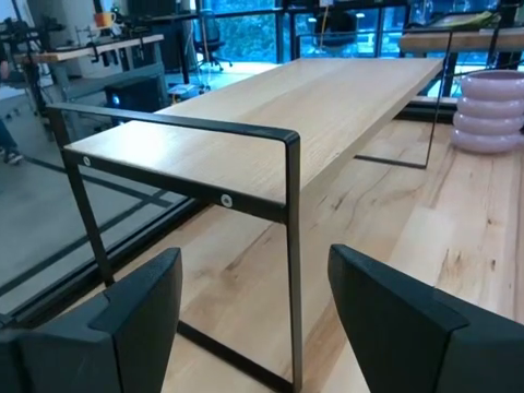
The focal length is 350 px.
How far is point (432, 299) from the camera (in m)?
0.069
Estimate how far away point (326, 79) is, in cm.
38.3
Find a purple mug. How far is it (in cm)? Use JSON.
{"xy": [495, 99], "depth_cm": 48.6}
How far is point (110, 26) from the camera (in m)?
3.494
